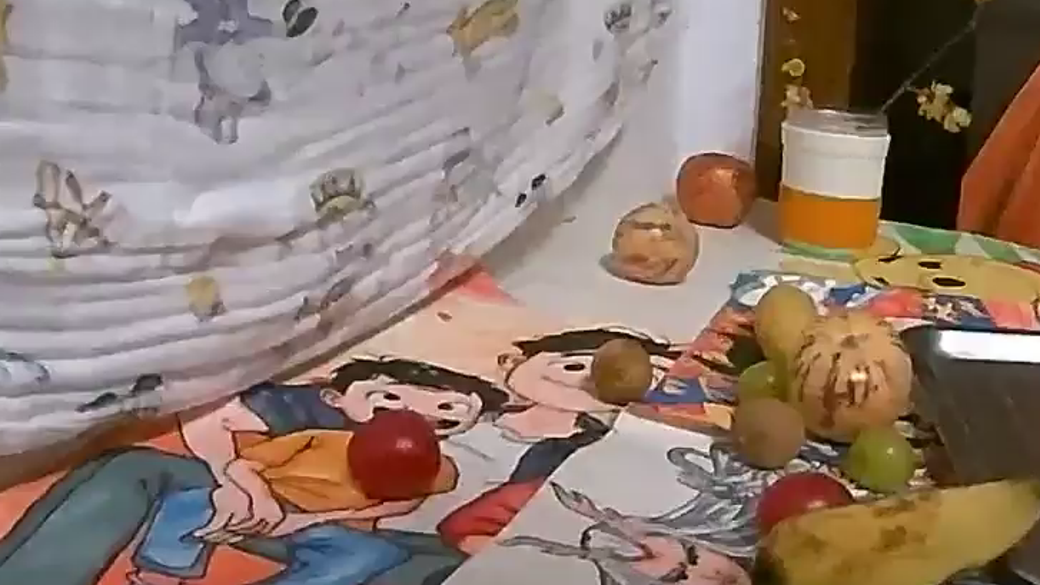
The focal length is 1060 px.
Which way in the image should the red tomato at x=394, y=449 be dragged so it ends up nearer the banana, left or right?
right
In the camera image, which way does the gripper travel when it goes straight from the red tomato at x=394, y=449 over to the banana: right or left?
right
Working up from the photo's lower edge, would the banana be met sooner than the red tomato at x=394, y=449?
yes
